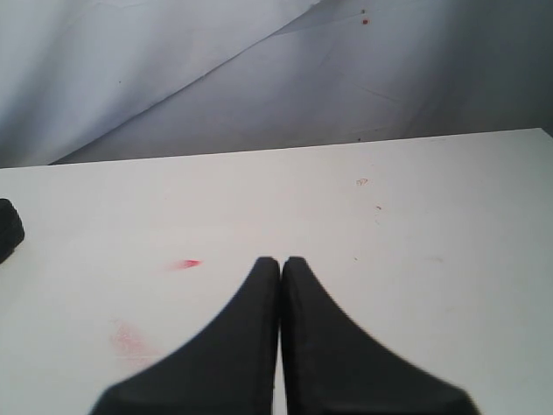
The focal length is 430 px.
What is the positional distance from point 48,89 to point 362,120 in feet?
2.470

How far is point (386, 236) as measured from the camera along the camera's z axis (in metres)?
0.489

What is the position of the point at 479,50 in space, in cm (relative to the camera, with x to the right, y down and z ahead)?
(43.2, -33.4, 91.4)

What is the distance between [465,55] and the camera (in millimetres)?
924

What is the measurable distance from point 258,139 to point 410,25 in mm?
425

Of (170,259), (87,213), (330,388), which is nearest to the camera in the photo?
(330,388)

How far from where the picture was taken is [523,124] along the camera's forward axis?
3.267 ft

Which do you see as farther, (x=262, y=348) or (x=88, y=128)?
(x=88, y=128)

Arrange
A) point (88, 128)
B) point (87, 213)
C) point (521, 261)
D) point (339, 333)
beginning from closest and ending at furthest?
point (339, 333), point (521, 261), point (87, 213), point (88, 128)

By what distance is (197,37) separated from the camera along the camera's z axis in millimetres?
947

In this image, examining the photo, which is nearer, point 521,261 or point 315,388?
point 315,388

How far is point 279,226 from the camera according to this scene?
53.1cm

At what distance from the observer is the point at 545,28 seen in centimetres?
87.6

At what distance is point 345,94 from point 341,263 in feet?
2.058

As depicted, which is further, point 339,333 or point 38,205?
point 38,205

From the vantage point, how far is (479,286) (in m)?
0.411

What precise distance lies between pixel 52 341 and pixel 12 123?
876 millimetres

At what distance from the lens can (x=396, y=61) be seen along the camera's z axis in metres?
0.944

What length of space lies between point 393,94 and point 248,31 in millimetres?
356

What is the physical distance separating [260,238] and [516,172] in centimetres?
35.6

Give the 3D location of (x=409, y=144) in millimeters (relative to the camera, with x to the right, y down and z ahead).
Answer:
(212, -102, 689)

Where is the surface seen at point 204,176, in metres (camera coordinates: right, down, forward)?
(-0.113, -0.049, 0.670)

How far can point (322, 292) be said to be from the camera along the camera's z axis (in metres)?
0.096
